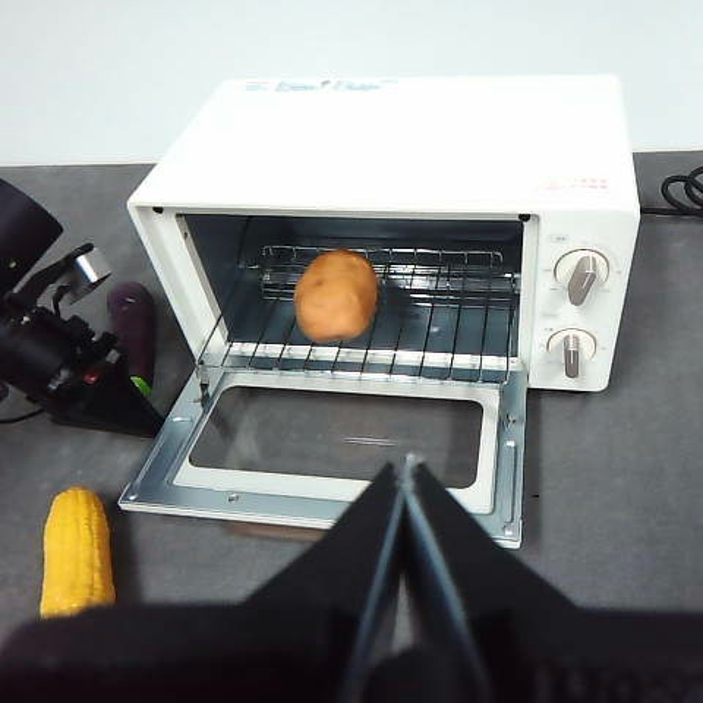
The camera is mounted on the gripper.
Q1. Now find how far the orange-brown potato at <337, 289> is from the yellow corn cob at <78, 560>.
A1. 26.3cm

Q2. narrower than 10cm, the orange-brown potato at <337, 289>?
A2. Yes

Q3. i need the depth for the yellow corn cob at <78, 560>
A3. 45.9cm

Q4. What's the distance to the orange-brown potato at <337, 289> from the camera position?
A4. 50.4cm

